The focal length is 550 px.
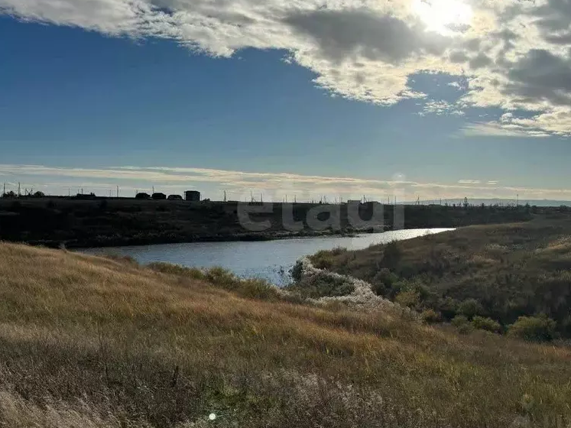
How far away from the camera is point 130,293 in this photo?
1736 cm

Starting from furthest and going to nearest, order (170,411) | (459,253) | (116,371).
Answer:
1. (459,253)
2. (116,371)
3. (170,411)

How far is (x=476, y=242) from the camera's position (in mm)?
52343

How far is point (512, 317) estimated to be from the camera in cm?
2919

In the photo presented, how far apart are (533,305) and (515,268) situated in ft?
23.8

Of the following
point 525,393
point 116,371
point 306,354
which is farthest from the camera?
point 306,354

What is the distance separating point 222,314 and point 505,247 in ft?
132

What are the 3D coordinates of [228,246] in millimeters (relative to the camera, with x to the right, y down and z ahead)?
(-7581, 4418, 75043)

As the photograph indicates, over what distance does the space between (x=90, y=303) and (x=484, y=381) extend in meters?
10.2

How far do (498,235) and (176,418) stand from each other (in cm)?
5583

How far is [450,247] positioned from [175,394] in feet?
154

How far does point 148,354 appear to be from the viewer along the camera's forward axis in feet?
27.2

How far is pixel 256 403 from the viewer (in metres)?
6.26

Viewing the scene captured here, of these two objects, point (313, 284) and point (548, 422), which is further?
point (313, 284)

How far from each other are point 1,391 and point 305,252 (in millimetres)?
61226

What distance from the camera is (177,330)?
1200 cm

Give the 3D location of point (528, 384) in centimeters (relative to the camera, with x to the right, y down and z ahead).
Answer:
(418, 294, 919)

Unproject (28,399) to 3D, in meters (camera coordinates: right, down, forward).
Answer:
(-2.70, 1.96, 6.00)

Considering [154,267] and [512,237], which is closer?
[154,267]

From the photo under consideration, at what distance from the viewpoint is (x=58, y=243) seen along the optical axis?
73975mm

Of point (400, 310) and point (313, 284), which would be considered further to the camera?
point (313, 284)

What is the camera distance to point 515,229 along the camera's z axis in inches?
2395

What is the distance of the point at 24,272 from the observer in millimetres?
19970
